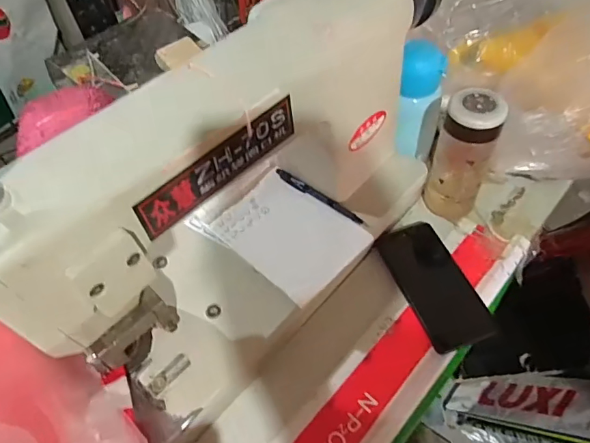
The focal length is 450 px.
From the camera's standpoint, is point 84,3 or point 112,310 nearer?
point 112,310

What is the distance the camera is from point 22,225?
28.8 centimetres

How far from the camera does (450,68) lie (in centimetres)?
62.4

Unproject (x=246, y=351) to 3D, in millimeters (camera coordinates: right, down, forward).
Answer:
(-50, 136, 474)

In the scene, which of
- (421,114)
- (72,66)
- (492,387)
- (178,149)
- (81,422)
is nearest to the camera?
(178,149)

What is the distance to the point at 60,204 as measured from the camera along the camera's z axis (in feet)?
0.991

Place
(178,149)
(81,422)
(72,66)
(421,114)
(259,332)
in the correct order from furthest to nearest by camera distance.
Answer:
(72,66) → (421,114) → (259,332) → (81,422) → (178,149)

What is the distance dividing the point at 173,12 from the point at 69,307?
1428 millimetres

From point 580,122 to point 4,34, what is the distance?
151.9 cm

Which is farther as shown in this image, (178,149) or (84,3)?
(84,3)

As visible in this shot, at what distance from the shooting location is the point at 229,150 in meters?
0.374

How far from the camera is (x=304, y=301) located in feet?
1.635

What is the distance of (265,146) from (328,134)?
4.16 inches

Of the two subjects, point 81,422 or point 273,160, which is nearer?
point 81,422

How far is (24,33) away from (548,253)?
5.269 feet

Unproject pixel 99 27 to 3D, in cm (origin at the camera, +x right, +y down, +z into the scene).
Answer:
(-64.2, -63.7, 148.4)

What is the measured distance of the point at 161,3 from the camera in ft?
4.925

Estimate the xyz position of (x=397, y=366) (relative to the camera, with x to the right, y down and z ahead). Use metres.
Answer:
(0.112, 0.160, 0.497)

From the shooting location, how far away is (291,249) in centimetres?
53.6

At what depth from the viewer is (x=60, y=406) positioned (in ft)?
1.308

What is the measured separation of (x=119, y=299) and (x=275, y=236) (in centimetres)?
23.2

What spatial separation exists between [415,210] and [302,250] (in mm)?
186

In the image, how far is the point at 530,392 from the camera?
927 millimetres
